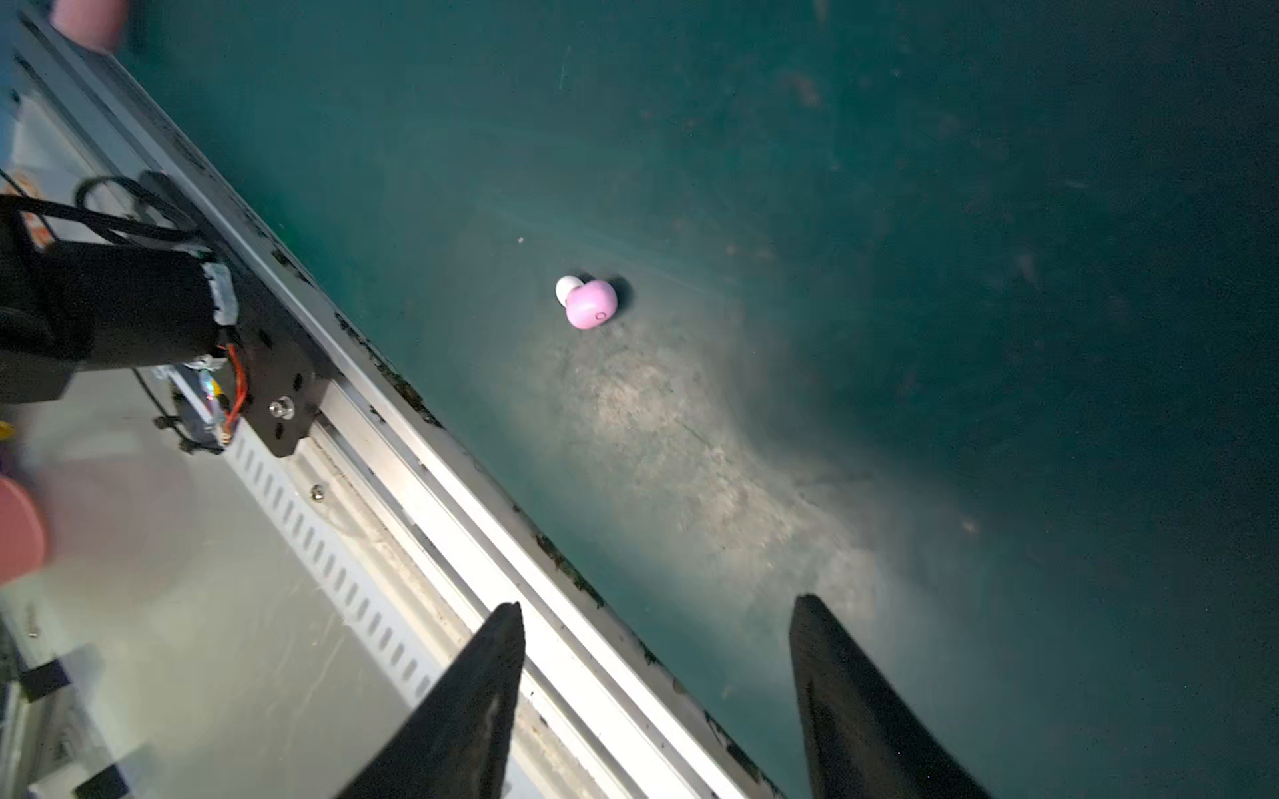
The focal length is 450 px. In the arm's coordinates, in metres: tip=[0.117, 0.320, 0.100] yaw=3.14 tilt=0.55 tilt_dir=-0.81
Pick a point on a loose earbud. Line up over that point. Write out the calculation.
Loose earbud: at (591, 305)
Spot straight below the gripper: (725, 485)
Gap right in the image ~ -0.050 m
Gap up in the image ~ 0.065 m
Image right, in the arm's axes = (cos(yaw), sin(yaw)) = (cos(3.14), sin(3.14)) = (-1.000, 0.002)
Image up, in the arm's axes = (-sin(yaw), cos(yaw)) = (-0.002, -1.000)
Move = gap right * image right + gap up * image up = -0.050 * (-1.000, 0.002) + 0.065 * (-0.002, -1.000) = (0.050, -0.065) m
Goal = tip + move = (0.117, 0.320) + (0.050, -0.065) = (0.167, 0.255) m
Length of the move = sqrt(0.050**2 + (-0.065)**2) = 0.082 m
Already lined up (within 0.02 m)? 0.082 >= 0.02, so no
